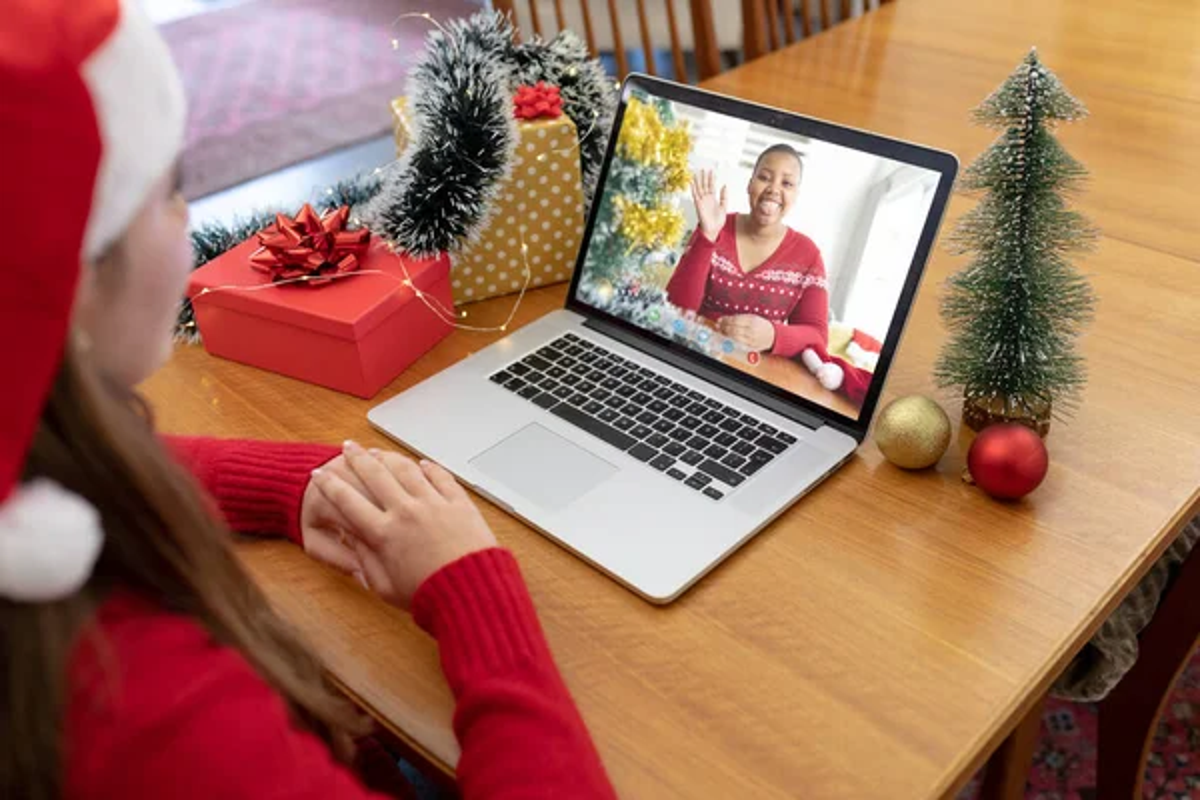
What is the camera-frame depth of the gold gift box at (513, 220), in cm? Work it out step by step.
Opposite edges: (393, 100), (566, 281)
Real size parallel to the image plane ≈ 25.2 cm
Apparent size = √((566 − 393)² + (281 − 100)²) = 250 px
Focal length ≈ 1030 px
Depth = focal length × real size / apparent size = 1030 × 25.2 / 250 = 103.8 cm
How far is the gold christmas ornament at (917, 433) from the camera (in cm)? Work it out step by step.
Opposite edges: (874, 433), (952, 433)
Real size parallel to the image plane ≈ 6.1 cm
Apparent size = 952 − 874 = 78 px
Depth = focal length × real size / apparent size = 1030 × 6.1 / 78 = 80.6 cm
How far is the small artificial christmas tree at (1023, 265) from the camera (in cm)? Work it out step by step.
Opposite edges: (1033, 49), (989, 425)
Real size parallel to the image plane ≈ 29.6 cm
Apparent size = √((1033 − 989)² + (425 − 49)²) = 379 px
Depth = focal length × real size / apparent size = 1030 × 29.6 / 379 = 80.4 cm
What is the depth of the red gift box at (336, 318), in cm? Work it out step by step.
Opposite edges: (194, 271), (443, 338)
Real size parallel to the image plane ≈ 23.6 cm
Apparent size = √((443 − 194)² + (338 − 271)²) = 258 px
Depth = focal length × real size / apparent size = 1030 × 23.6 / 258 = 94.2 cm
